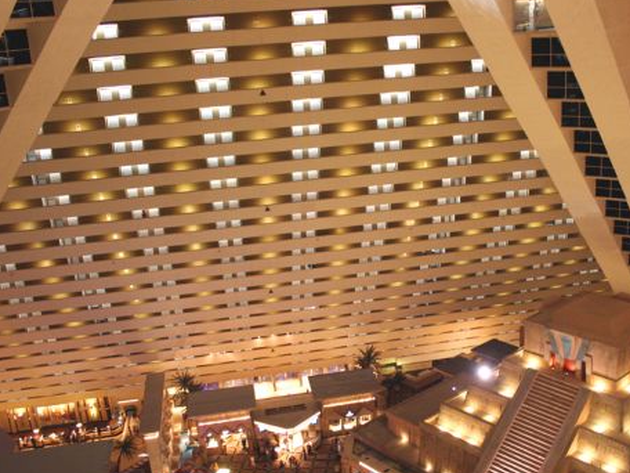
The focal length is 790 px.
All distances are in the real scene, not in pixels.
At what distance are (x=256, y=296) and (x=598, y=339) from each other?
1708cm

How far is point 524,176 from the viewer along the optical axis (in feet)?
122

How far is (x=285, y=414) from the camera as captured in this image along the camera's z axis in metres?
37.9

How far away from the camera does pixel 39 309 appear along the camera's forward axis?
38301mm

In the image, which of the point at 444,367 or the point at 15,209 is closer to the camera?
the point at 15,209

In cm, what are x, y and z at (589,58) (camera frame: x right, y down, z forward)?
(917, -595, 2568)

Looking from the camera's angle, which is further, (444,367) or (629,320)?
(444,367)

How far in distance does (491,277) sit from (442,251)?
341 cm

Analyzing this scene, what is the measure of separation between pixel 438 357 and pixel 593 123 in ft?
59.9

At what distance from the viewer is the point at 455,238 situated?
3888 cm

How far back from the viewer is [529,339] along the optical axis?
3247cm

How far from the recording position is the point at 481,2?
2706 cm

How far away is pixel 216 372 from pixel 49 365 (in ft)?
26.9

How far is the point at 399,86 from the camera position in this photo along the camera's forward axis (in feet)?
109

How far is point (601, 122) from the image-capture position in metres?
27.8

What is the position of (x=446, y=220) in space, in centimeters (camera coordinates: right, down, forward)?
(650, -78, 3834)

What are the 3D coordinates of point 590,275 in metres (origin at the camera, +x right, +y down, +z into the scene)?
(15.03, 2.15, 41.74)

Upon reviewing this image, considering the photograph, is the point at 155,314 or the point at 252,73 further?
the point at 155,314

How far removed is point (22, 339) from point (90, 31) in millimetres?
18495

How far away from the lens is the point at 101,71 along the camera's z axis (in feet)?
105

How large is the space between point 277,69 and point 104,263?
12.5 meters
